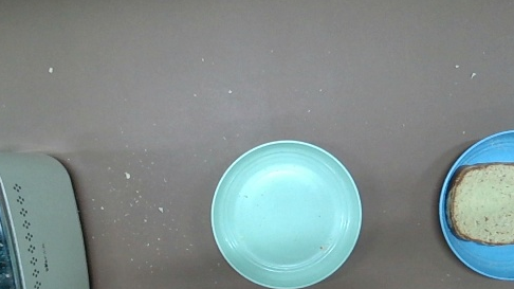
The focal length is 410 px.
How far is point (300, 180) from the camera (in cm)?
55.7
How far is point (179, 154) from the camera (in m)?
0.566
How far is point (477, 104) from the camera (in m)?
0.547
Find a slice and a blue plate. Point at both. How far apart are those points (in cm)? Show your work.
Slice: pixel (500, 203), depth ≈ 53.2 cm
Blue plate: pixel (507, 262), depth ≈ 55.4 cm
Difference across the image ≈ 8.3 cm
Depth difference = 55.4 - 53.2 = 2.2 cm
Straight-line distance = √(difference across the image² + depth difference²) = √(8.3² + 2.2²) = 8.6 cm
